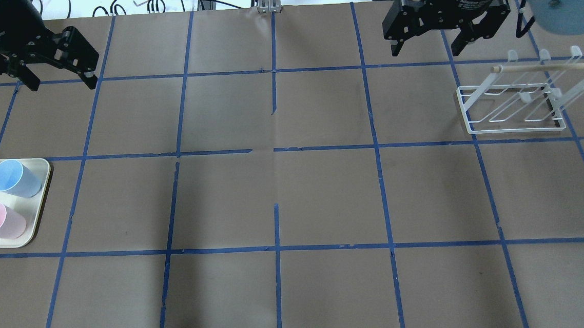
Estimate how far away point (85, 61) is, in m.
0.477
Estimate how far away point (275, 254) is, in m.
0.778
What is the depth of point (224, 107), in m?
0.943
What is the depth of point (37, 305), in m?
0.766
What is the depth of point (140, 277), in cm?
77.4
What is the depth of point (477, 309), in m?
0.718
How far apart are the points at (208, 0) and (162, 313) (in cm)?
95.0
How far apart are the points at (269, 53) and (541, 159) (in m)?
0.718
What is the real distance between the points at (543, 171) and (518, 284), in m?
0.277
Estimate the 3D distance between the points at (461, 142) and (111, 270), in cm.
86.1
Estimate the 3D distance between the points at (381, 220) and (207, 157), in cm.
43.4
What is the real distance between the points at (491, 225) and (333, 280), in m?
0.369
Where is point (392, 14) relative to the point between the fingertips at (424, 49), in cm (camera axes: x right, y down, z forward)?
-7.3, -2.8, -7.0
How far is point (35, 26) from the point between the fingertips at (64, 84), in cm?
12.7
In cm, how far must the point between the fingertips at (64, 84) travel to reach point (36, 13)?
13.1
